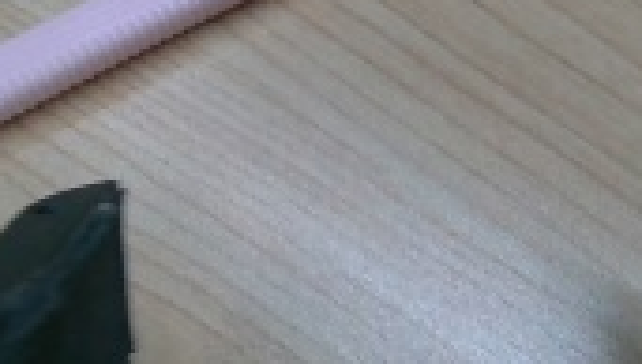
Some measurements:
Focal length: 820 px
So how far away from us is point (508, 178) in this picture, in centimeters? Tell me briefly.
The camera sees point (508, 178) at a depth of 12.6 cm.
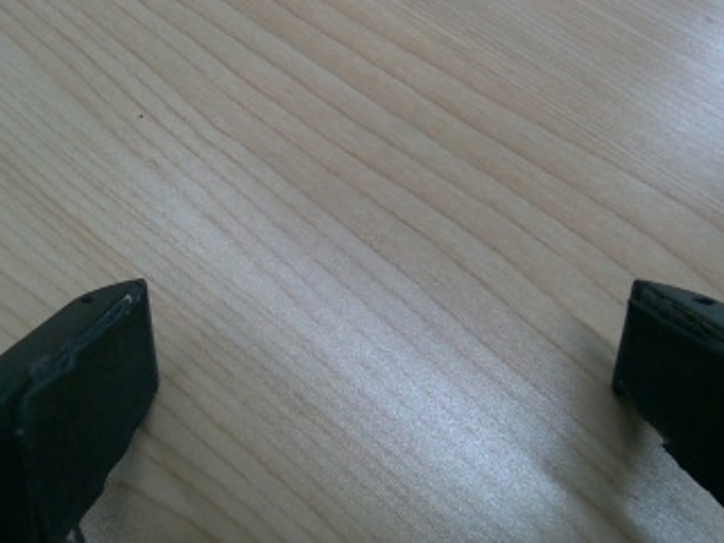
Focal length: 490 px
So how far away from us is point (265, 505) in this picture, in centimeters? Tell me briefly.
The camera sees point (265, 505) at a depth of 8.7 cm.
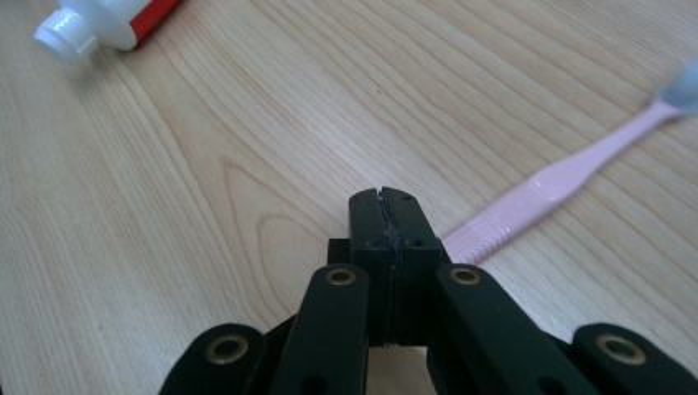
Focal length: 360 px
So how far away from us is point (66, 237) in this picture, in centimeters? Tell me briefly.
The camera sees point (66, 237) at a depth of 13.6 cm.
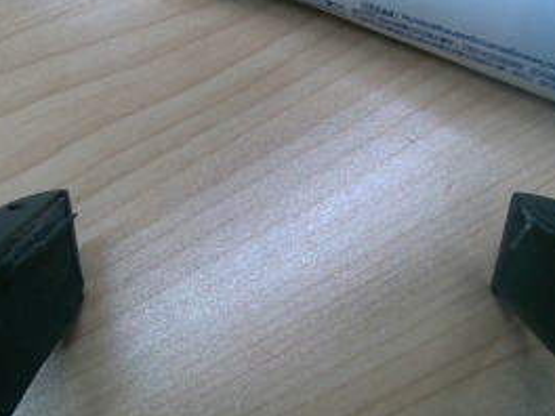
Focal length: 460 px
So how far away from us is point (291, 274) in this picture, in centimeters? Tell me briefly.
The camera sees point (291, 274) at a depth of 10.3 cm.
